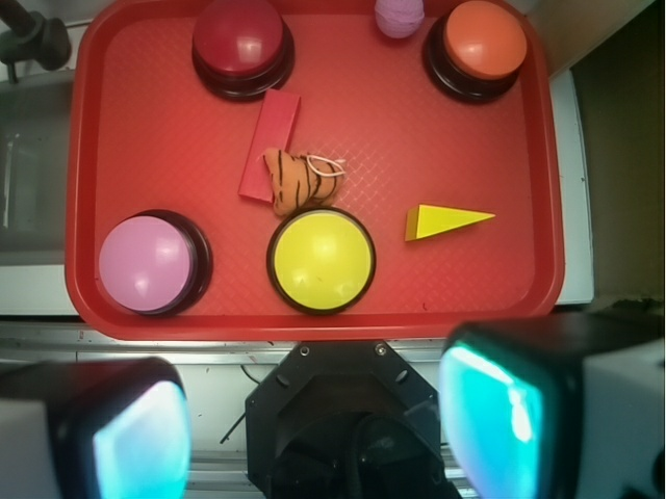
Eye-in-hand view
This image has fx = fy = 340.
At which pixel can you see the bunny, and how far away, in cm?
No bunny in view.

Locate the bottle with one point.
Not in the image.

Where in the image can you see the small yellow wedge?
x=446, y=221

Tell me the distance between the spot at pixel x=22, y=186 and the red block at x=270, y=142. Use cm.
22.9

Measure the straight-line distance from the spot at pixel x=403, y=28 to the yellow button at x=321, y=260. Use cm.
20.9

